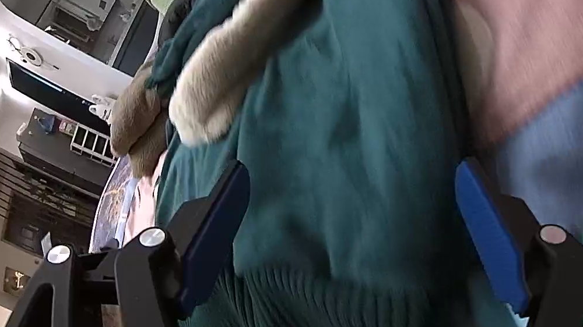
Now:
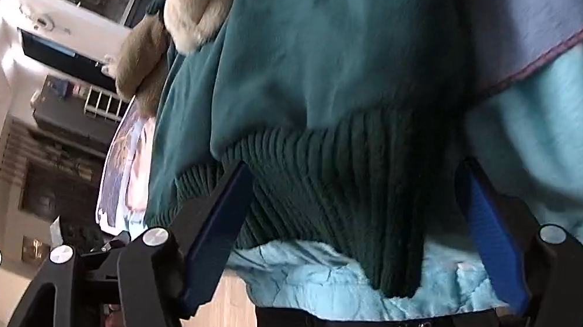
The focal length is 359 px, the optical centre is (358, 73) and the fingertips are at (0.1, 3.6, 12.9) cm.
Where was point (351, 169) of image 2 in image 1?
[377, 321]
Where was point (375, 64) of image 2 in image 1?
[397, 249]
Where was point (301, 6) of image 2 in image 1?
[315, 140]
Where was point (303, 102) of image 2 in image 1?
[324, 247]
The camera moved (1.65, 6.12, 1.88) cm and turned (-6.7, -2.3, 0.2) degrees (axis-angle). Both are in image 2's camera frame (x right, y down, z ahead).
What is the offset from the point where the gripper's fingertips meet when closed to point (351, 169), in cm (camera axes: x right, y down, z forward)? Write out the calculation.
In image 1: (377, 321)
Lens distortion: too large to triangulate
Estimated depth ~ 13.9 cm
Right of the camera = (x - centre x) * depth / focal length = (351 - 358) * 13.9 / 359 = -0.3 cm
Down from the camera = (y - centre y) * depth / focal length = (169 - 73) * 13.9 / 359 = 3.7 cm
From the fingertips = (right, down, depth) - fingertips = (-0.3, 3.7, 13.9) - (0.1, 3.6, 12.9) = (-0.4, 0.1, 1.0) cm
Between the fingers? maybe
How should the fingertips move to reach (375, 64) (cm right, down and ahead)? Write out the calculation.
In image 1: (397, 249)
Lens distortion: too large to triangulate
Estimated depth ~ 14.2 cm
Right of the camera = (x - centre x) * depth / focal length = (375 - 358) * 14.2 / 359 = 0.7 cm
Down from the camera = (y - centre y) * depth / focal length = (64 - 73) * 14.2 / 359 = -0.4 cm
From the fingertips = (right, down, depth) - fingertips = (0.7, -0.4, 14.2) - (0.1, 3.6, 12.9) = (0.6, -4.0, 1.3) cm
Between the fingers? no
